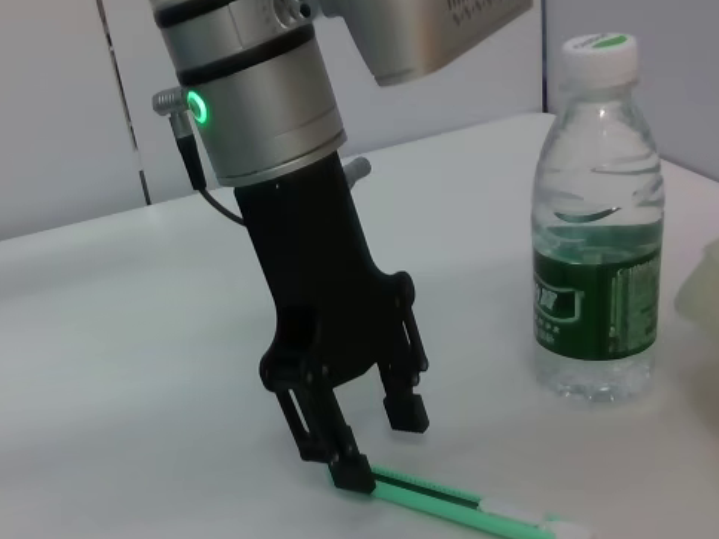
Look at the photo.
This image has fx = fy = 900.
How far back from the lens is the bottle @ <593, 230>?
420 millimeters
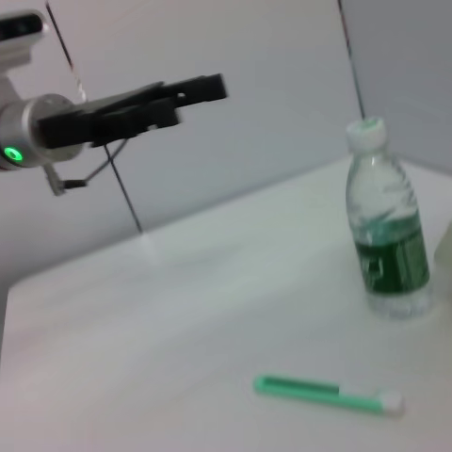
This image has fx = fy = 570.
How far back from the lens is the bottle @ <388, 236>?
470 millimeters
